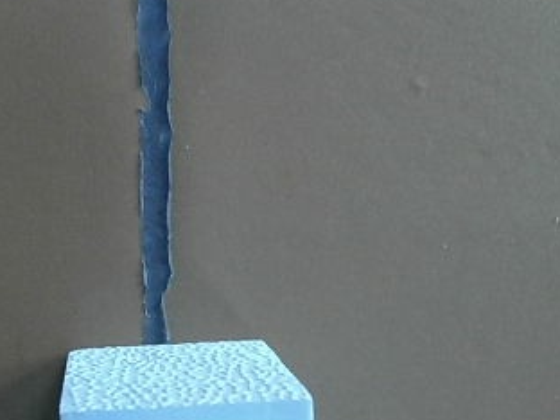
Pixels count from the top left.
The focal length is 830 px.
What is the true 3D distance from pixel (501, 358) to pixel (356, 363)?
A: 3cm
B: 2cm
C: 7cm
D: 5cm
D
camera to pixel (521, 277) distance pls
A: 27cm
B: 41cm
A
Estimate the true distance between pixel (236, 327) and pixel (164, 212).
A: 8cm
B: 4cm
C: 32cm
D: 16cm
B
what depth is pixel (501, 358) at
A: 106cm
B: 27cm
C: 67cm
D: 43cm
B
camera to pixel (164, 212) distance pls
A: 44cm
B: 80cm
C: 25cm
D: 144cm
C
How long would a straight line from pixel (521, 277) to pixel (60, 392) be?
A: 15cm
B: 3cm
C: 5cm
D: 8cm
A
